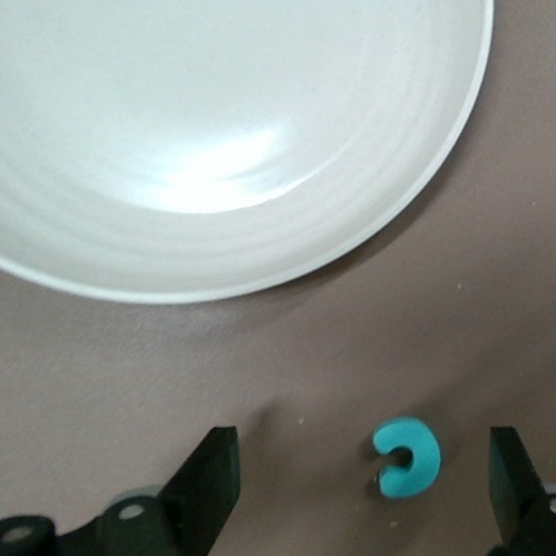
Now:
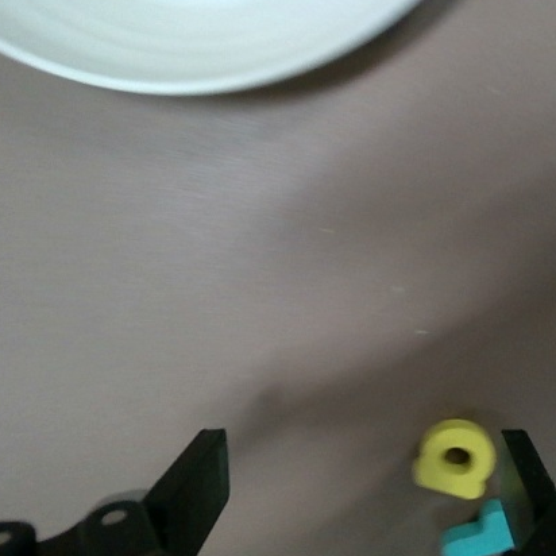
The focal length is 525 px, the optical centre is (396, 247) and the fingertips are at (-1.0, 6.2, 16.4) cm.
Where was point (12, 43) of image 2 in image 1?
[19, 260]
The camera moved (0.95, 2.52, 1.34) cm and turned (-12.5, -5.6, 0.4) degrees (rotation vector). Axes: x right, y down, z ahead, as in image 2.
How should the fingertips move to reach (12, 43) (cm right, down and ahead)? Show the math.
In image 1: (19, 260)
Lens distortion: small
With the camera's turn undone = (19, 260) rotated by (12.5, 5.6, -0.4) degrees = (86, 149)
Disparity in y = 149 - 43 = 106 px
Pixels from centre = 149 - 247 = -98 px
Depth = (focal length · move down - pixels from centre · move ahead) / disparity = (525 · 2.52 - (-98) · 1.34) / 106 = (1323 - (-131.32)) / 106 = 1454.32 / 106 = 13.7 cm
Right of the camera ≈ -10.2 cm
Down from the camera ≈ -5.4 cm
From the fingertips = (right, down, depth) - fingertips = (-10.2, -5.4, 13.7) - (-1.0, 6.2, 16.4) = (-9.2, -11.6, -2.7) cm
If I closed now, would that point be between the fingertips? no
